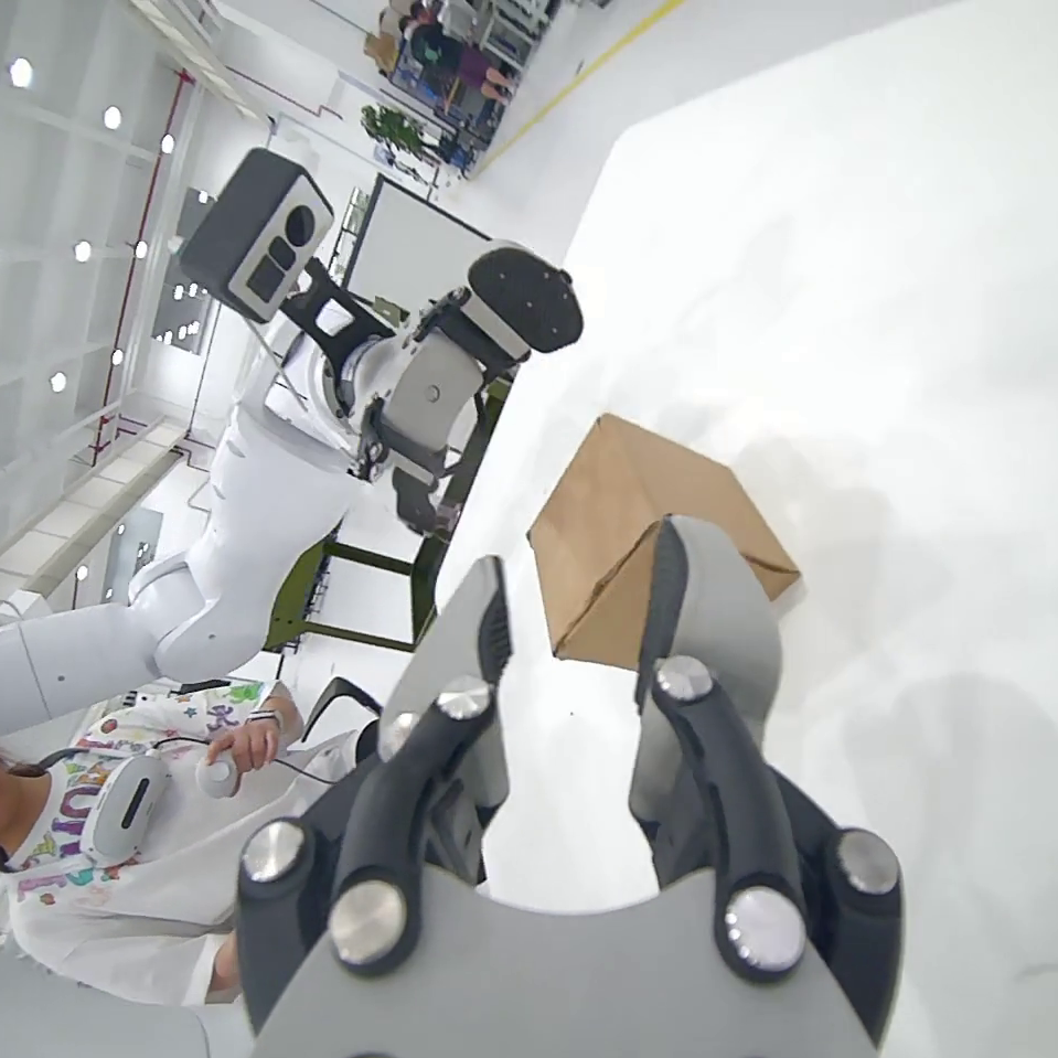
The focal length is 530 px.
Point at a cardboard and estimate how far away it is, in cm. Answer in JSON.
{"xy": [627, 479], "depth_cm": 21.8}
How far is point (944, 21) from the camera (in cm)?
20.9
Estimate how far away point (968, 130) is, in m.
0.192
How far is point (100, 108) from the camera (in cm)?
449.8
